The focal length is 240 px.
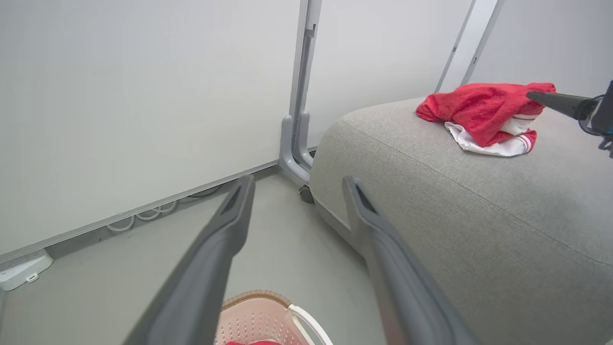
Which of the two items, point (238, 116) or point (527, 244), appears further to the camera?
point (238, 116)

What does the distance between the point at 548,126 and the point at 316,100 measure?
2.144 ft

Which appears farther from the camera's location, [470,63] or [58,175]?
[470,63]

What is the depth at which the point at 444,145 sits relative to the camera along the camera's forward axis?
421 mm

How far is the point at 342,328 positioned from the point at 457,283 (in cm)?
24.7

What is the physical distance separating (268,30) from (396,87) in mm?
777

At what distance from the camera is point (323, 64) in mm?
755

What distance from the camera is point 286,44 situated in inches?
24.67

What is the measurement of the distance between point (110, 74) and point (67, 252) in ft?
1.468

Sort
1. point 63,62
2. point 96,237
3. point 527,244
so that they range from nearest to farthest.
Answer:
1. point 527,244
2. point 63,62
3. point 96,237

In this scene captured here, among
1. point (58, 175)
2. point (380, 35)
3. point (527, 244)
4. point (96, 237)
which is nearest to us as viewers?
point (527, 244)

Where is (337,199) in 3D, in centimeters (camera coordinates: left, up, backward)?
(-7.6, -8.1, -55.1)

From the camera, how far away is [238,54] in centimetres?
55.4

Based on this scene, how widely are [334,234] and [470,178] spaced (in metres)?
0.405

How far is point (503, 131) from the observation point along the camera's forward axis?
0.418 meters

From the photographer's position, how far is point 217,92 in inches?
22.29

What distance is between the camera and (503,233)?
0.314m

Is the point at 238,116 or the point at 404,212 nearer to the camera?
the point at 404,212

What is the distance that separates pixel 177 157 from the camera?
583 mm

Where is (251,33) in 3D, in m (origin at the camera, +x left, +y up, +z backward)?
(0.126, 0.310, -0.551)

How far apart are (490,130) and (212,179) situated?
66.8 centimetres

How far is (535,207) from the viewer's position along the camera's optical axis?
12.34 inches

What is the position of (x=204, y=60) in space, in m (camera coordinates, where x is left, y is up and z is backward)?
(0.220, 0.230, -0.511)
